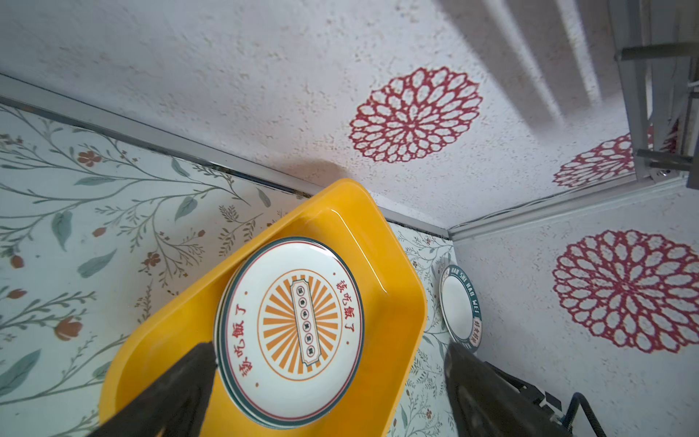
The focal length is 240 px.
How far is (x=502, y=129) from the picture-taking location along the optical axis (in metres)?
0.353

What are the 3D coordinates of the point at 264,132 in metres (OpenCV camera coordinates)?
(-0.088, -0.109, 0.335)

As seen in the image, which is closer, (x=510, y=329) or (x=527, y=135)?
(x=527, y=135)

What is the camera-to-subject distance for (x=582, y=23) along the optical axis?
225 mm

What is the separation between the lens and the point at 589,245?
51.8 centimetres

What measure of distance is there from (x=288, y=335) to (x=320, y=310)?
4.9cm

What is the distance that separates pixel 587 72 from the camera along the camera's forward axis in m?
0.272

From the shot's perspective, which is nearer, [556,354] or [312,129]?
[312,129]

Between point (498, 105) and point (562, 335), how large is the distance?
0.518 meters

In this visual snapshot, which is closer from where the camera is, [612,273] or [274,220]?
[274,220]

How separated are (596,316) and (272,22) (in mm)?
740

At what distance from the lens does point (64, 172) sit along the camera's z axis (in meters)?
0.227

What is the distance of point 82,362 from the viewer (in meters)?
0.200

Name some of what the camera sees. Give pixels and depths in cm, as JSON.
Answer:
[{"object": "yellow plastic bin", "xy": [393, 314], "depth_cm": 40.5}, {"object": "white orange-sunburst plate", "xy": [299, 321], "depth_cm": 28.3}]

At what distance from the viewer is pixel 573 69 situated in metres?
0.267

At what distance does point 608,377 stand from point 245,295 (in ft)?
2.268

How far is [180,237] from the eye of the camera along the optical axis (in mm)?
271

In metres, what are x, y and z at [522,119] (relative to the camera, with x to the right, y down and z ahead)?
(0.267, -0.125, 0.334)
